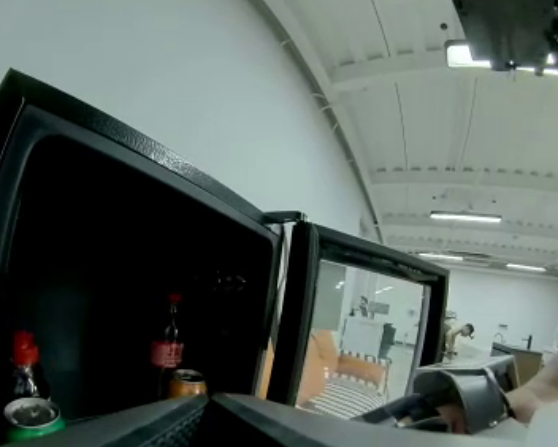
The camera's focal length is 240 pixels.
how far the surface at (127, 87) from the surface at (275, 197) 93.9 centimetres.
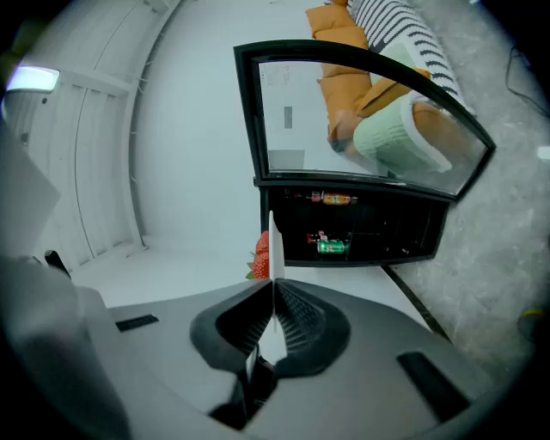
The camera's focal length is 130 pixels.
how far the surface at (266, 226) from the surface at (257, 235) 59.6 centimetres.
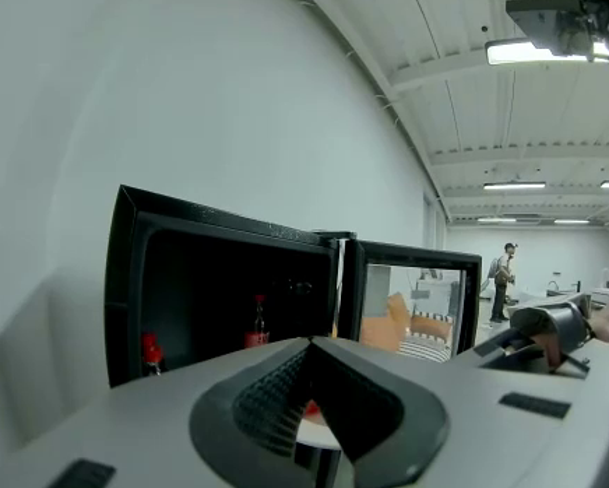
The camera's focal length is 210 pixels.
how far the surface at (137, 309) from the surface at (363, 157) 169.7 centimetres.
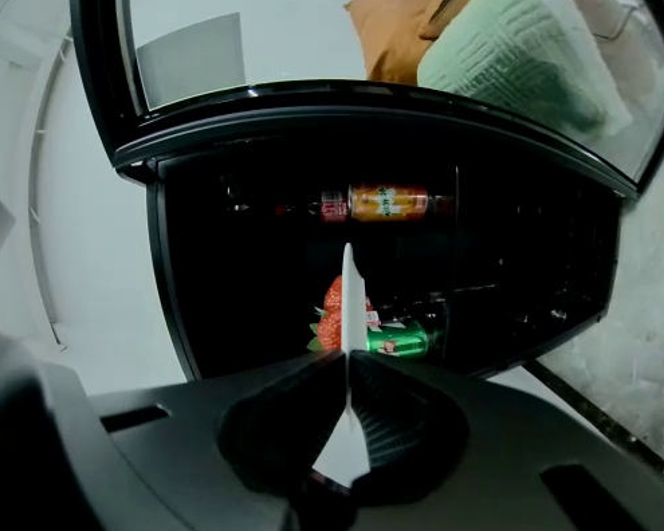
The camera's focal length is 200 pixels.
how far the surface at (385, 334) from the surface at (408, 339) 3.7 centimetres.
